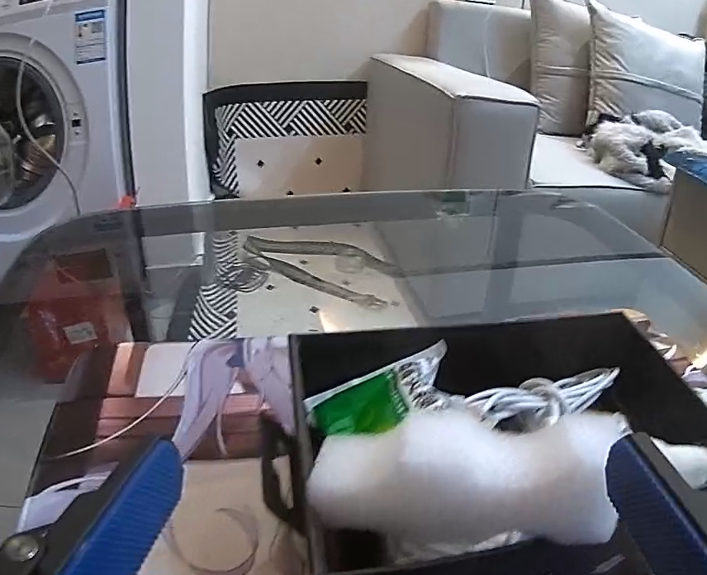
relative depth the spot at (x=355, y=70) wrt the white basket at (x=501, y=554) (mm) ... white basket not found
range to the spot at (x=544, y=214) (mm) ... 582
nearer to lens (the green packet / the spot at (x=72, y=249)) ... green packet
